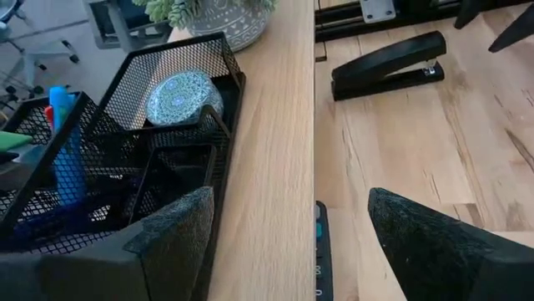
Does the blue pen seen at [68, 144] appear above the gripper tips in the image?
Yes.
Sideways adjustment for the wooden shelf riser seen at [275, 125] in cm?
0.5 cm to the left.
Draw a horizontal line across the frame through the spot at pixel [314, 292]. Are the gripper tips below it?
No.
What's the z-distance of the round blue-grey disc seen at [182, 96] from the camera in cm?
~22.1 cm.
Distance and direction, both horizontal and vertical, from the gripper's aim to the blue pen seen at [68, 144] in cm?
12.2 cm to the left, 0.9 cm up.
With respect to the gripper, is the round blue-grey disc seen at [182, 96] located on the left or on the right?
Left.
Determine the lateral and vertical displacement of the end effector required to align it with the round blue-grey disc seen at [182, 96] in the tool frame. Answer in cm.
8.2 cm to the left, 2.3 cm up.
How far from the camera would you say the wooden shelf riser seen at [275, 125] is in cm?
~23.3 cm.
